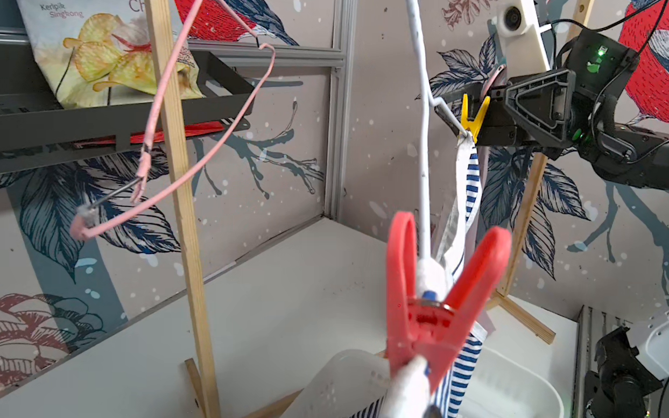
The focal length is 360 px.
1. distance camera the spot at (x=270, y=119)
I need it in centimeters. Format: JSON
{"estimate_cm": 90.1}
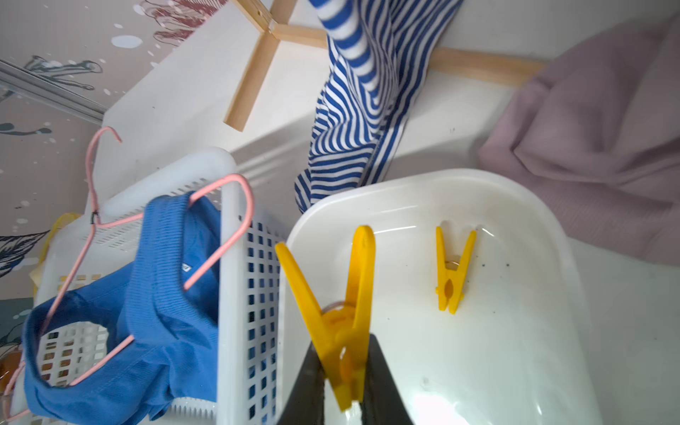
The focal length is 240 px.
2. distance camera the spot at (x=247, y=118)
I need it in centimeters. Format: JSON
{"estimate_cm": 33.7}
